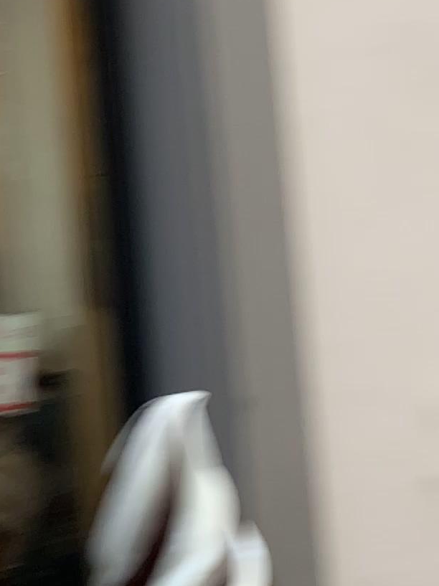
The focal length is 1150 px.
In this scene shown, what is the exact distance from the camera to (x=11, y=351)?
1.99m

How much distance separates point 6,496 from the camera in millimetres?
3103

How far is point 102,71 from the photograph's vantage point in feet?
6.36

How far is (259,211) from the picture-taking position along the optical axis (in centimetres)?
188

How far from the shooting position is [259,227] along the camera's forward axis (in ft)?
6.19

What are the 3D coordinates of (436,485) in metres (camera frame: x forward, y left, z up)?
(2.11, -0.39, -0.35)

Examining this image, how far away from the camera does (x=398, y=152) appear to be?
80.2 inches

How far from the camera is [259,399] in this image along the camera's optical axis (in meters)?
1.90

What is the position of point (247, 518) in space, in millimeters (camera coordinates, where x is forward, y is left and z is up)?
(1905, -48, -359)

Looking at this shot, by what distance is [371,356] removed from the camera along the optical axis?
2025mm

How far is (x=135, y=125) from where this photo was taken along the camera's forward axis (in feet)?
6.21
